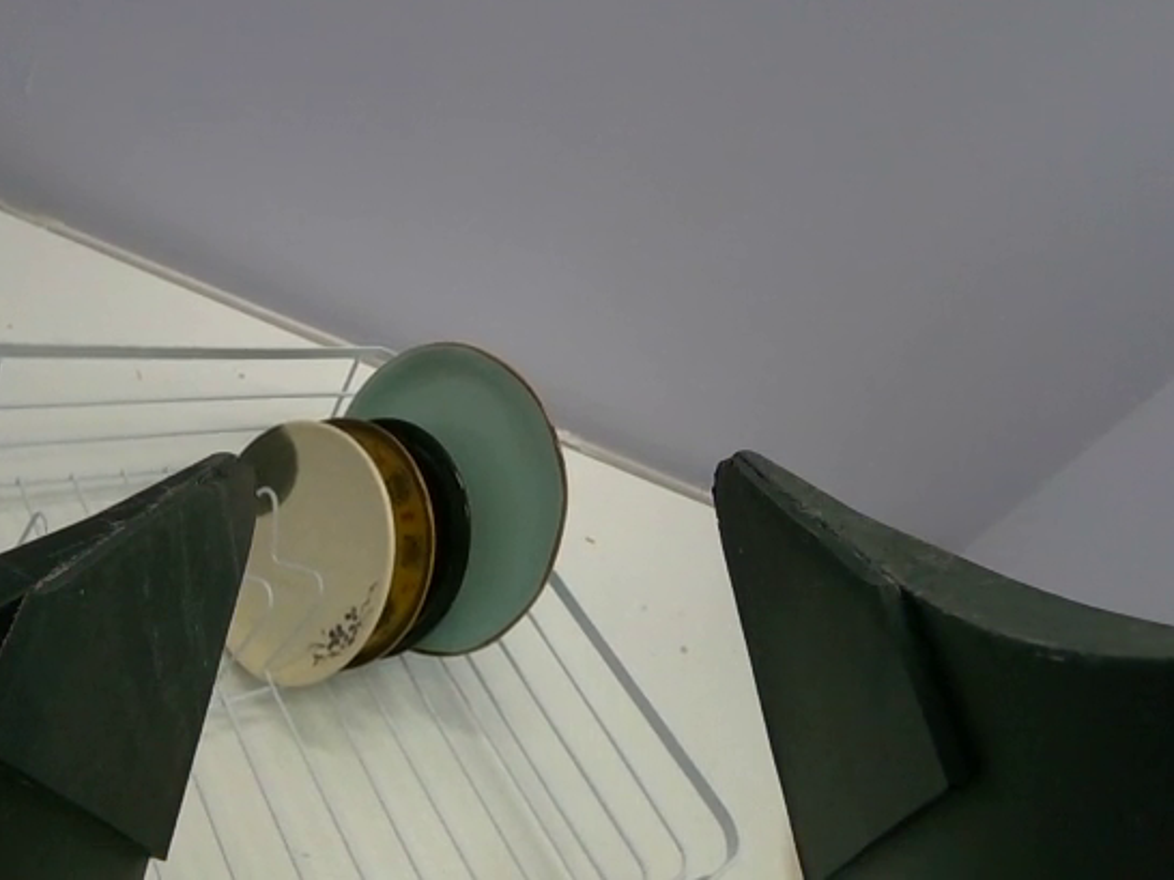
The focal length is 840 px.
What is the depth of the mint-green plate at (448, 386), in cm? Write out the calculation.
Actual size ≈ 18.9 cm
Opposite edges: (428, 344), (511, 627)
Size in the image = √((511 - 428)² + (627 - 344)²) = 295 px
Distance from the camera = focal length · actual size / size in the image = 840 · 18.9 / 295 = 53.8 cm
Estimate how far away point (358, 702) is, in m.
0.525
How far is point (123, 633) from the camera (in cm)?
10.1
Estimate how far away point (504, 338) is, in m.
0.848
